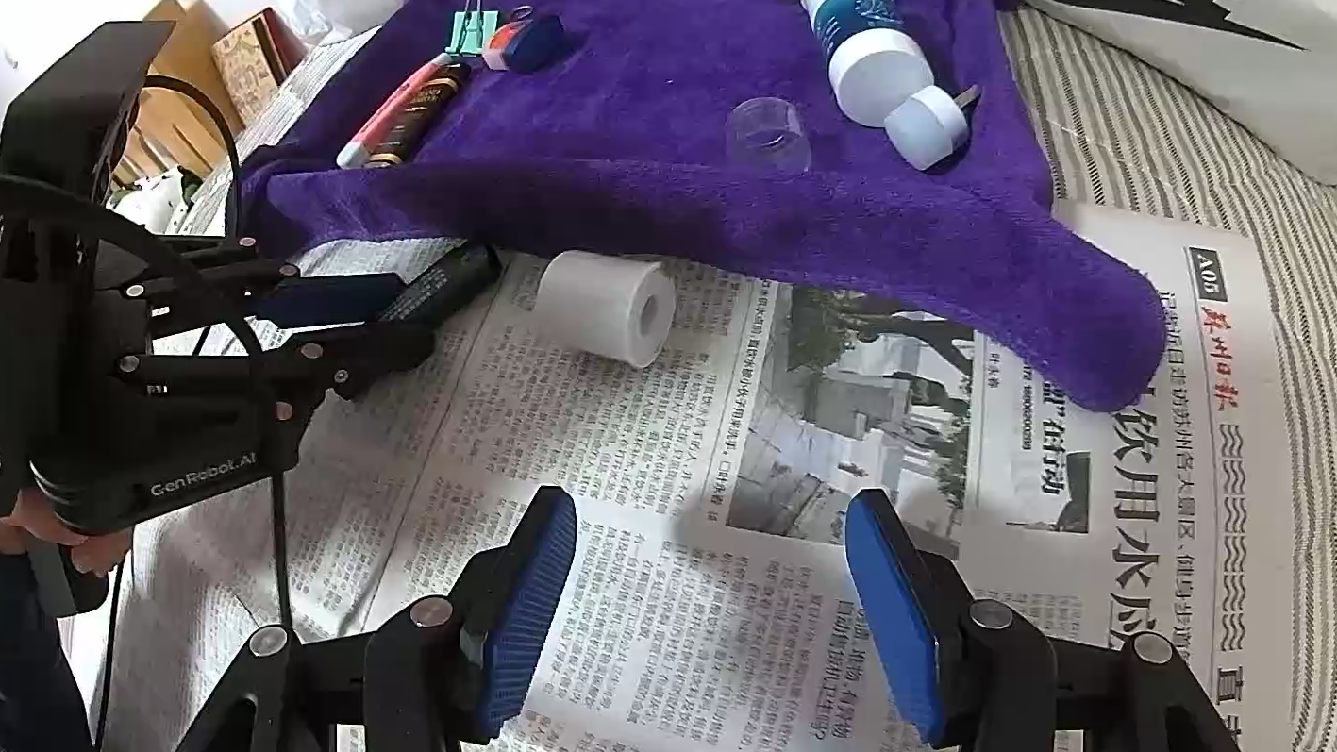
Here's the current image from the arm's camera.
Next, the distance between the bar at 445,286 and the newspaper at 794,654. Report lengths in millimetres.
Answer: roughly 161 millimetres
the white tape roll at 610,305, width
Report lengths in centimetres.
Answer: roughly 2.7 centimetres
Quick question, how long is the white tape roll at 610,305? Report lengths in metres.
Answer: roughly 0.039 metres
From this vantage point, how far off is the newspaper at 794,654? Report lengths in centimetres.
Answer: roughly 12.4 centimetres
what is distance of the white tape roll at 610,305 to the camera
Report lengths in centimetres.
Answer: roughly 15.0 centimetres
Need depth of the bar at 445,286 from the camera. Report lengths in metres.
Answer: roughly 0.188 metres
